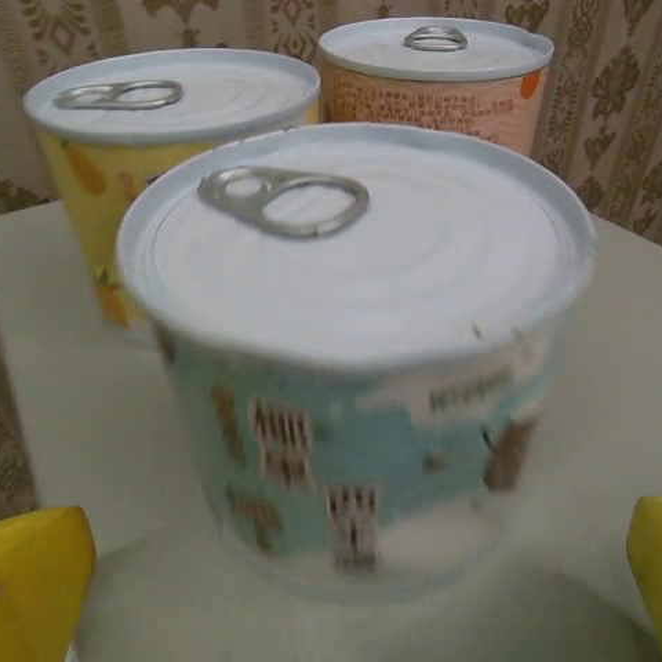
> If a spotlight sweeping sideways lit the yellow can at pixel 167,138 first and then the teal can at pixel 359,374, which way was it moving, right or left?
Right.
> Reading the image from left to right, which do you come to first, the teal can at pixel 359,374 or the yellow can at pixel 167,138?
The yellow can.
> To touch the teal can at pixel 359,374, would the camera have to travel farther than the yellow can at pixel 167,138 is from it?
No.
